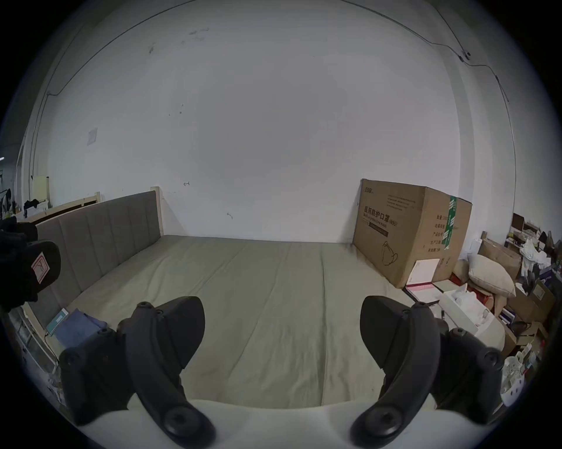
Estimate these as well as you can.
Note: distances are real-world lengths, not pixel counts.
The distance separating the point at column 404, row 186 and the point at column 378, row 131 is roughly 23.2 inches.
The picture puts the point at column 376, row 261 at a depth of 33.7 inches.
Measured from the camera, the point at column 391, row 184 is 29.8 inches away.
